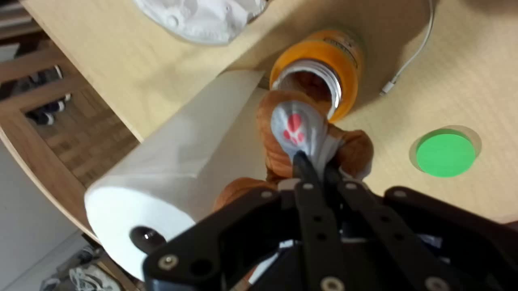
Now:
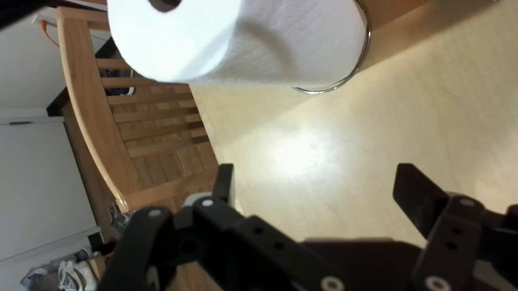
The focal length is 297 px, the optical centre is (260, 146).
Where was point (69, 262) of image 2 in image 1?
[78, 269]
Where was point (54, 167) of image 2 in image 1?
[17, 184]
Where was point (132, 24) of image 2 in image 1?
[128, 258]
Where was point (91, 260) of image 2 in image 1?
[98, 262]
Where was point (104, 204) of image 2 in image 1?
hidden
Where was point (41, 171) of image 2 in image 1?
[5, 193]
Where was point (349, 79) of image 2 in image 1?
hidden
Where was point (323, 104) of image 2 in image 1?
hidden
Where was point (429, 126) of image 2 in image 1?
hidden
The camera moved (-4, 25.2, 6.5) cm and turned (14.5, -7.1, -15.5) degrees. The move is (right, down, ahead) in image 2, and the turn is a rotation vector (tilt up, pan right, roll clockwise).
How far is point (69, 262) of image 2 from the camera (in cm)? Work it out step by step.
In image 1: (78, 269)
Lens distortion: small
With the camera's turn undone = (78, 269) rotated by (-14.5, 7.1, 15.5) degrees = (70, 300)
Disparity in y = 300 - 262 = 38 px
Pixels from centre = 300 - 146 = 154 px
Depth = (focal length * move down - pixels from centre * move ahead) / disparity = (297 * 25.2 - 154 * 6.5) / 38 = (7484.4 - 1001) / 38 = 6483.4 / 38 = 170.6 cm
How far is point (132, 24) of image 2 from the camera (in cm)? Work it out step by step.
In image 1: (128, 258)
Lens distortion: small
With the camera's turn undone = (128, 258) rotated by (-14.5, 7.1, 15.5) degrees = (120, 305)
Disparity in y = 305 - 24 = 281 px
Pixels from centre = 305 - 146 = 159 px
Depth = (focal length * move down - pixels from centre * move ahead) / disparity = (297 * 25.2 - 159 * 6.5) / 281 = (7484.4 - 1033.5) / 281 = 6450.9 / 281 = 23.0 cm
